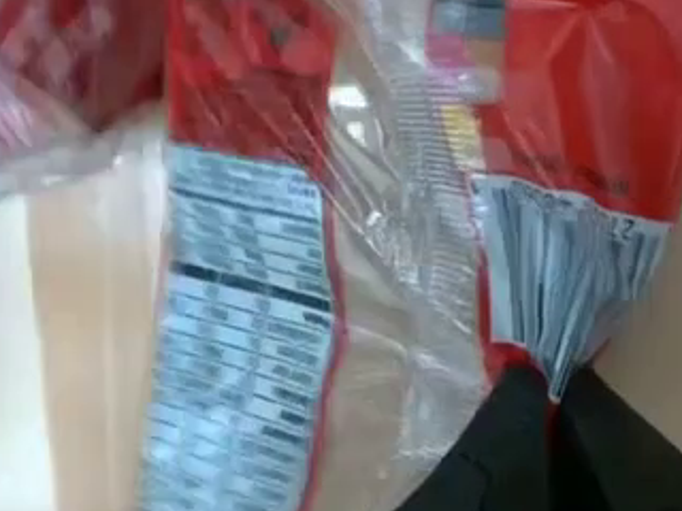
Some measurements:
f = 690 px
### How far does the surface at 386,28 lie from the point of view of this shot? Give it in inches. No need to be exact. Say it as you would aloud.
Five inches.

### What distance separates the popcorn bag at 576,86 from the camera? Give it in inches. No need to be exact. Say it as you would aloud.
Four inches.

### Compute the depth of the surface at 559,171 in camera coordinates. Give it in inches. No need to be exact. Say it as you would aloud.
Four inches.

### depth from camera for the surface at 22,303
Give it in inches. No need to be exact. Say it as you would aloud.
Seven inches.

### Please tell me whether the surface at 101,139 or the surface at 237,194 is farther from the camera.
The surface at 101,139.

